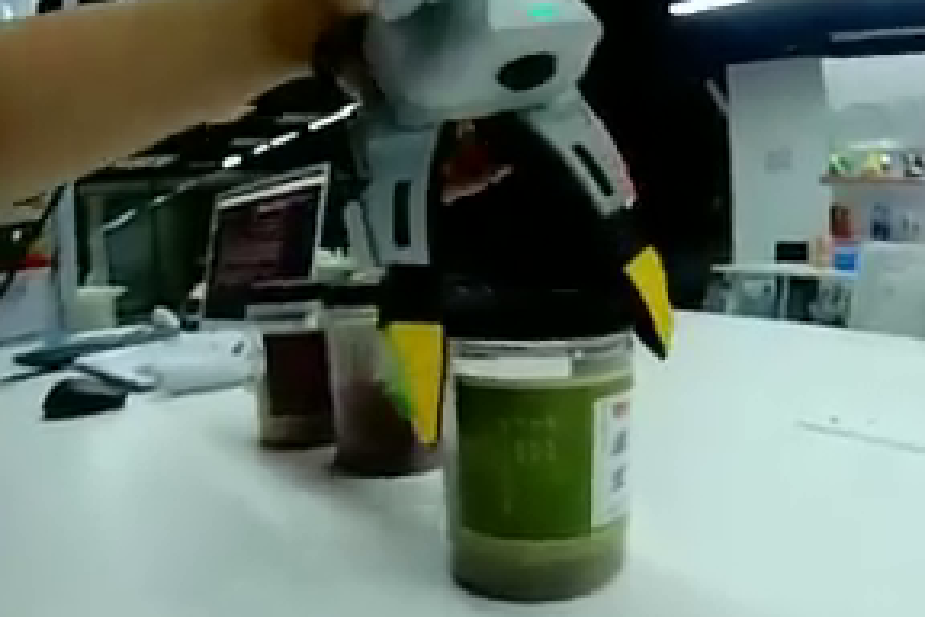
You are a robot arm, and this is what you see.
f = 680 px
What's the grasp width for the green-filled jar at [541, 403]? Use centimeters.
7.1 cm
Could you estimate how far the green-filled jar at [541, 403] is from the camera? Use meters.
0.248 m
